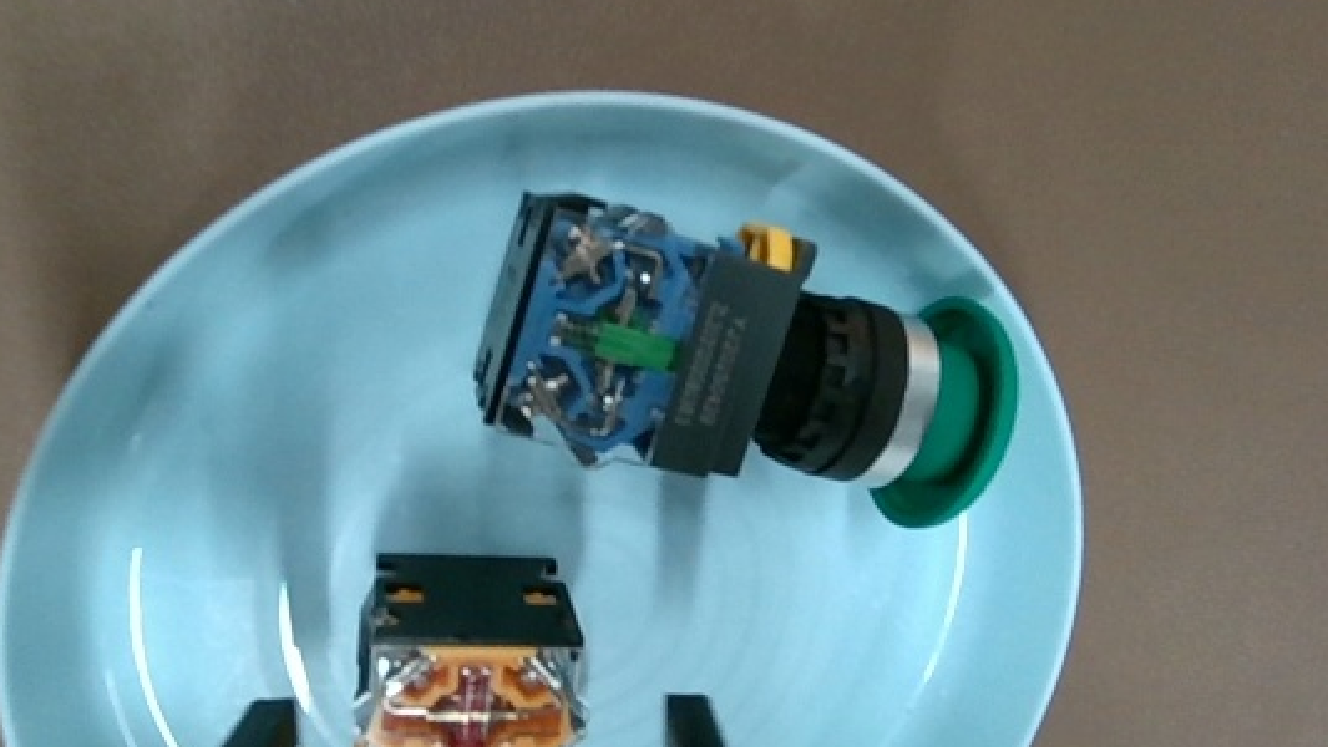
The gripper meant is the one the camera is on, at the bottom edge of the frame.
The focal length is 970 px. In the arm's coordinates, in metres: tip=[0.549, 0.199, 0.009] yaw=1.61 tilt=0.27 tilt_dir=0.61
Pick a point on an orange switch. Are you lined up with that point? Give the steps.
Orange switch: pixel (467, 725)
Where the gripper would land: (482, 741)
Error right in the picture ≈ -0.003 m
Error up in the picture ≈ 0.011 m
Picture right, in the arm's axes = (cos(yaw), sin(yaw)) = (cos(1.61), sin(1.61)) = (-0.039, 0.999)
Picture up, in the arm's axes = (-sin(yaw), cos(yaw)) = (-0.999, -0.039)
Move = error right × picture right + error up × picture up = -0.003 × (-0.039, 0.999) + 0.011 × (-0.999, -0.039) = (-0.011, -0.003) m
New position = tip + move = (0.549, 0.199) + (-0.011, -0.003) = (0.538, 0.196) m
Length of the move = √((-0.011)² + (-0.003)²) = 0.011 m
Lined up (within 0.02 m)? 0.011 < 0.02, so yes
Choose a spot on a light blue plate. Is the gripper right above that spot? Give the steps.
Light blue plate: pixel (215, 469)
Where the gripper would land: (482, 741)
Error right in the picture ≈ -0.041 m
Error up in the picture ≈ 0.047 m
Picture right, in the arm's axes = (cos(yaw), sin(yaw)) = (cos(1.61), sin(1.61)) = (-0.039, 0.999)
Picture up, in the arm's axes = (-sin(yaw), cos(yaw)) = (-0.999, -0.039)
Move = error right × picture right + error up × picture up = -0.041 × (-0.039, 0.999) + 0.047 × (-0.999, -0.039) = (-0.045, -0.043) m
New position = tip + move = (0.549, 0.199) + (-0.045, -0.043) = (0.504, 0.156) m
Length of the move = √((-0.045)² + (-0.043)²) = 0.062 m
Lined up (within 0.02 m)? 0.062 ≥ 0.02, so no
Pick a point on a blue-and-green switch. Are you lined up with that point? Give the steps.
Blue-and-green switch: pixel (696, 357)
Where the gripper would land: (482, 741)
Error right in the picture ≈ 0.031 m
Error up in the picture ≈ 0.070 m
Picture right, in the arm's axes = (cos(yaw), sin(yaw)) = (cos(1.61), sin(1.61)) = (-0.039, 0.999)
Picture up, in the arm's axes = (-sin(yaw), cos(yaw)) = (-0.999, -0.039)
Move = error right × picture right + error up × picture up = 0.031 × (-0.039, 0.999) + 0.070 × (-0.999, -0.039) = (-0.071, 0.028) m
New position = tip + move = (0.549, 0.199) + (-0.071, 0.028) = (0.478, 0.227) m
Length of the move = √((-0.071)² + 0.028²) = 0.076 m
Lined up (within 0.02 m)? 0.076 ≥ 0.02, so no
